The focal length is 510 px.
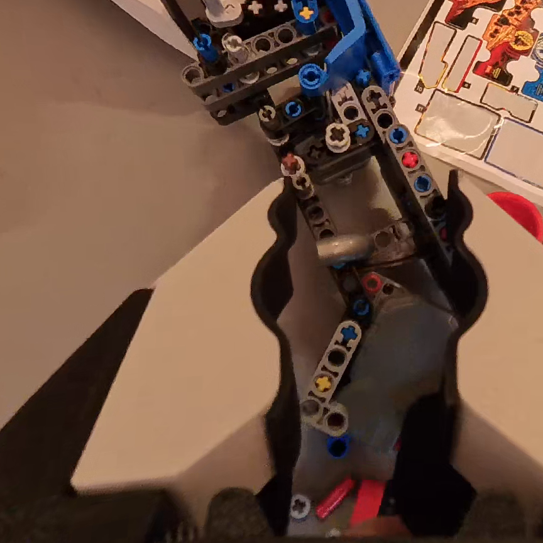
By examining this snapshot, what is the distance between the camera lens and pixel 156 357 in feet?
0.277

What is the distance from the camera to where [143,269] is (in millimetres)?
214

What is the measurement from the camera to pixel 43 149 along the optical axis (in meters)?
0.234

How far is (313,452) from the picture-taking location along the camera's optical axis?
0.188m

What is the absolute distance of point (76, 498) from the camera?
0.068m

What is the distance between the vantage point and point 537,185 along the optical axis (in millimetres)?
193

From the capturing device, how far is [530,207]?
0.164m

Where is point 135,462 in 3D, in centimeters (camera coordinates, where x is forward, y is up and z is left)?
(7.0, -2.3, 1.6)

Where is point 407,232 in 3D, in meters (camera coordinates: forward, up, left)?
(0.150, 0.013, -0.043)

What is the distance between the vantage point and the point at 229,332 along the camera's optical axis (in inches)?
3.40

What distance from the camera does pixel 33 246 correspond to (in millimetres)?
224
